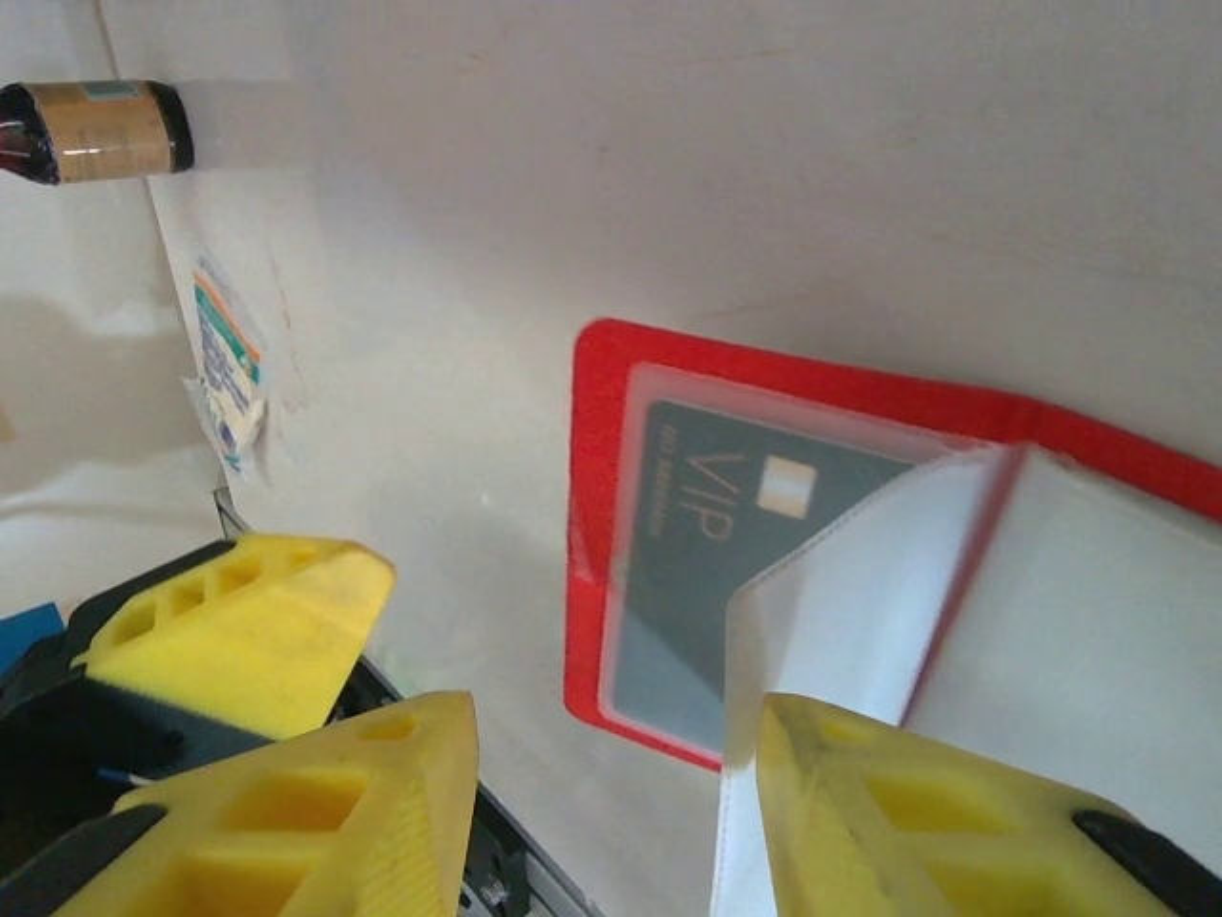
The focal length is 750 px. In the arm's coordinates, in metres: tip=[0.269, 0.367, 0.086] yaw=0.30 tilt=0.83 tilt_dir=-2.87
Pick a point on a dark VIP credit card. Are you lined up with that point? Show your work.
Dark VIP credit card: at (736, 491)
Where the gripper would land if lowered straight down: (908, 527)
Error right in the image ≈ -0.021 m
Error up in the image ≈ 0.007 m
Image right, in the arm's axes = (cos(yaw), sin(yaw)) = (cos(0.30), sin(0.30)) = (0.955, 0.296)
Image up, in the arm's axes = (-sin(yaw), cos(yaw)) = (-0.296, 0.955)
Move = error right × image right + error up × image up = -0.021 × (0.955, 0.296) + 0.007 × (-0.296, 0.955) = (-0.022, 0.000) m
Goal = tip + move = (0.269, 0.367) + (-0.022, 0.000) = (0.247, 0.367) m
Distance to move = √((-0.022)² + 0.000²) = 0.022 m
Lined up (within 0.02 m)? 0.022 ≥ 0.02, so no
